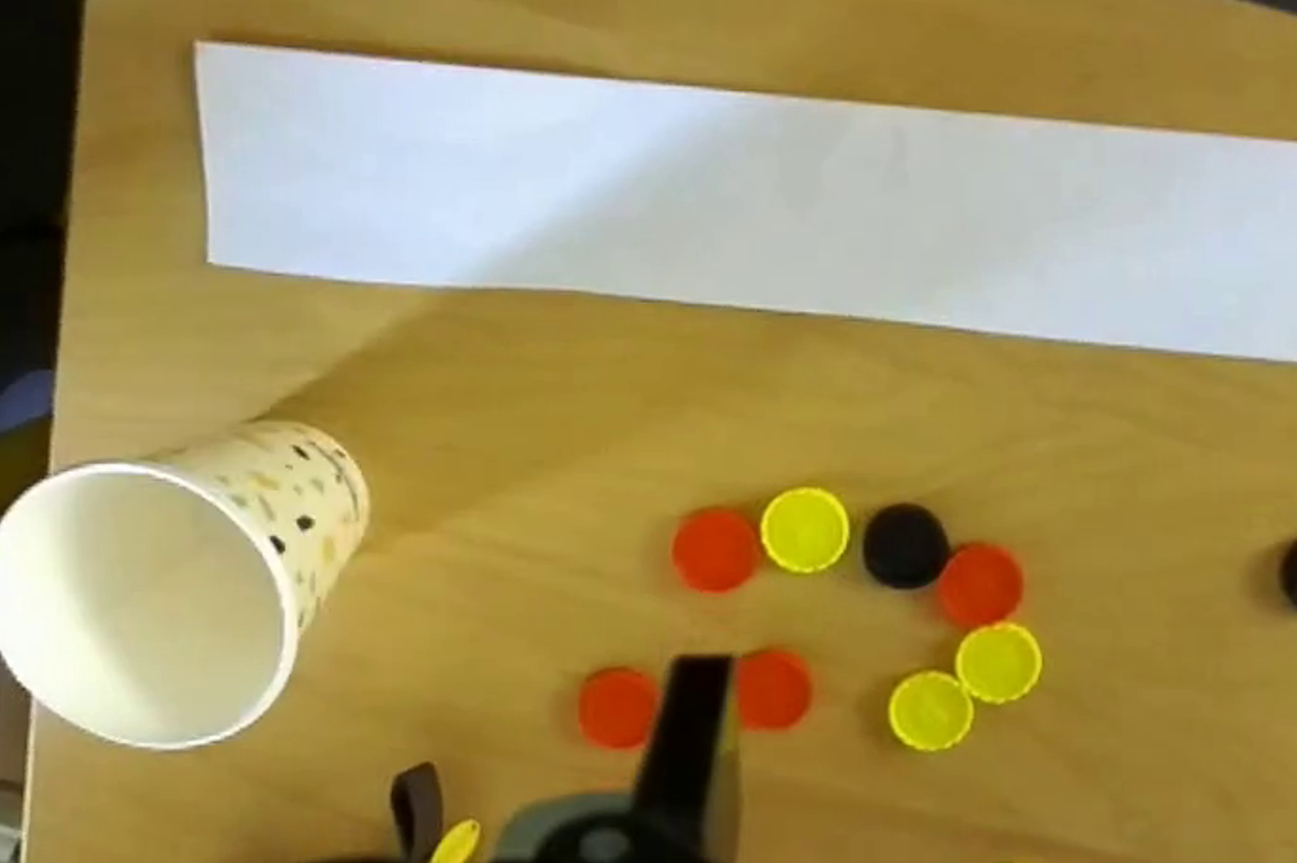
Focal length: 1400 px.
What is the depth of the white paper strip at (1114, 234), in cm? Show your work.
True span ≈ 7.2 cm
Endpoints: (1105, 344), (1124, 130)
Span in pixels = √((1124 − 1105)² + (344 − 130)²) = 215 px
Distance = focal length × true span ÷ span in pixels = 1400 × 7.2 ÷ 215 = 46.9 cm
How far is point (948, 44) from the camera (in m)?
0.459
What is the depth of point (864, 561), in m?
0.517
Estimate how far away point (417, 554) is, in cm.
52.2
